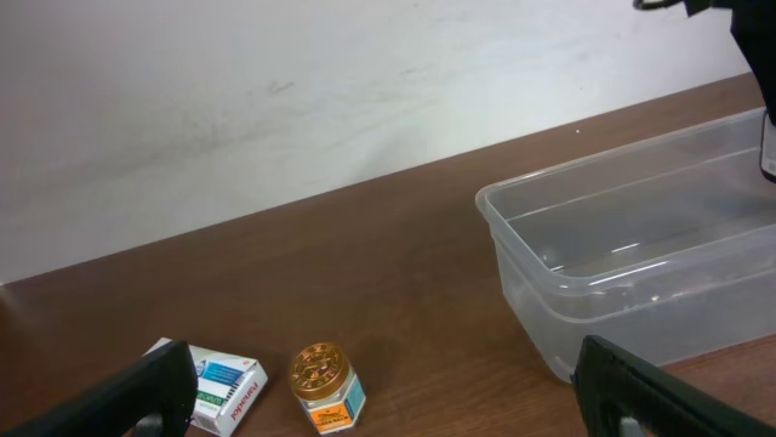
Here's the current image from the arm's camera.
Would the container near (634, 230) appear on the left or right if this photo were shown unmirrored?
right
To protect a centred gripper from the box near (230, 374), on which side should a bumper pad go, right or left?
left
